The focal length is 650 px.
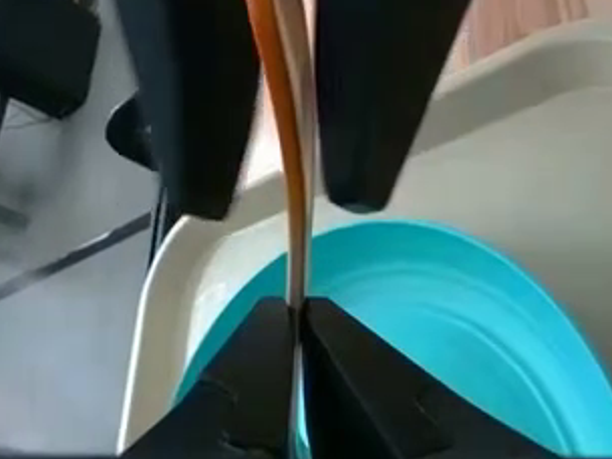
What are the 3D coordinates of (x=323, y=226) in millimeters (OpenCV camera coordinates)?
(9, -2, 380)

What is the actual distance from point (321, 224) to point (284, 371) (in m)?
0.31

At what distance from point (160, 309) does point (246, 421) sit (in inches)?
15.39

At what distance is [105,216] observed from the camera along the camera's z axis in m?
2.61

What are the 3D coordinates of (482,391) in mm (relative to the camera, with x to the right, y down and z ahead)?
(70, 65, 268)

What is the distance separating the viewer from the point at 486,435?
0.209 ft

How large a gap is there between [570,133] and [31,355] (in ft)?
9.11

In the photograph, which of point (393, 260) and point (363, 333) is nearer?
point (363, 333)

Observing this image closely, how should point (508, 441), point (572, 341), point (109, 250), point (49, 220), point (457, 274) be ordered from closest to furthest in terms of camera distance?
point (508, 441), point (572, 341), point (457, 274), point (109, 250), point (49, 220)

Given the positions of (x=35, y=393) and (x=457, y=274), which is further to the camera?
(x=35, y=393)

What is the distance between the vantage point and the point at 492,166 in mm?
310

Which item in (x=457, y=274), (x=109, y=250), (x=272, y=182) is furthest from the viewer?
(x=109, y=250)

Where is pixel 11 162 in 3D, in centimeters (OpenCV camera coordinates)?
(-176.8, -40.4, 375.4)

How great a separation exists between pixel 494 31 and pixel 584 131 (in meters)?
0.09

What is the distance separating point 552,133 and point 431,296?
0.288 ft

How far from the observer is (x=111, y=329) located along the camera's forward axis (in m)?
2.27

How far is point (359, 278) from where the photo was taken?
0.32m

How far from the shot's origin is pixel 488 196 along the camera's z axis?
30.6 cm

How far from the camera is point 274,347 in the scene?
84mm

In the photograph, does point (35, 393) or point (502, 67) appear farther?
point (35, 393)

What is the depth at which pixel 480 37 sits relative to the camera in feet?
1.13

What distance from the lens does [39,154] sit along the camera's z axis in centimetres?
345.3

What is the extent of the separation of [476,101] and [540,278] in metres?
0.09
